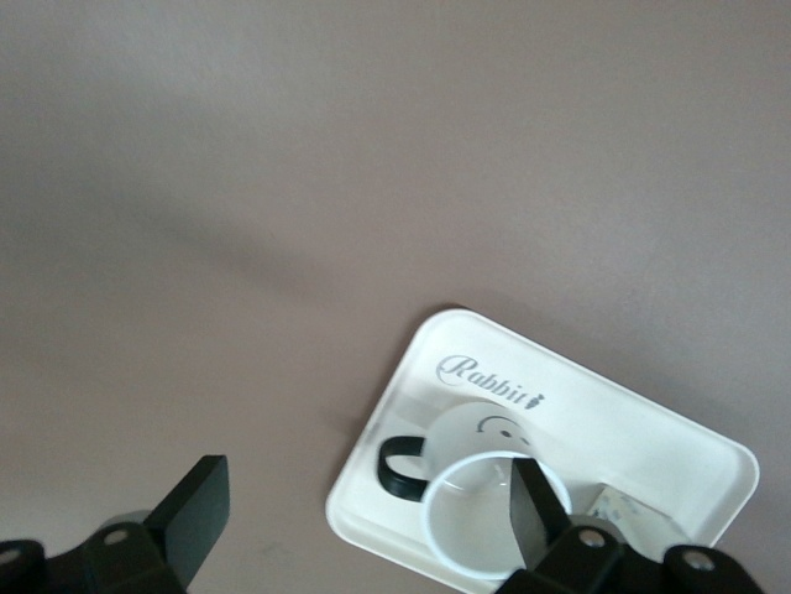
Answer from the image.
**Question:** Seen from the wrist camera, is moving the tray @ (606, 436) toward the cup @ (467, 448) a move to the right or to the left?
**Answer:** Left

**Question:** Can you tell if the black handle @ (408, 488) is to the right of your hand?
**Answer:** Yes

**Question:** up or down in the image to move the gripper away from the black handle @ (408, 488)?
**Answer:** Up

